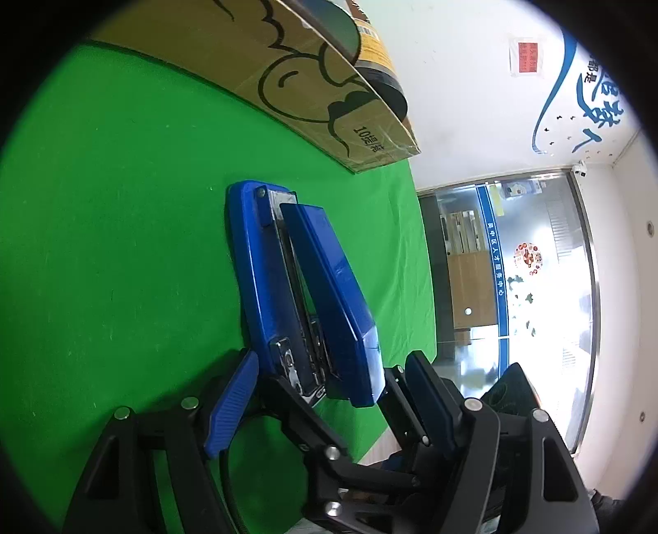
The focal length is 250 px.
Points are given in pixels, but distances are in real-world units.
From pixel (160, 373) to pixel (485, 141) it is 83.3 in.
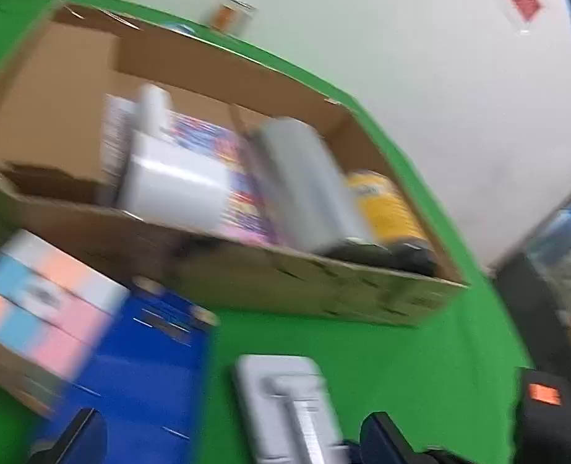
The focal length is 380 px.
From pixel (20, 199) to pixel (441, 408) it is 16.7 in.
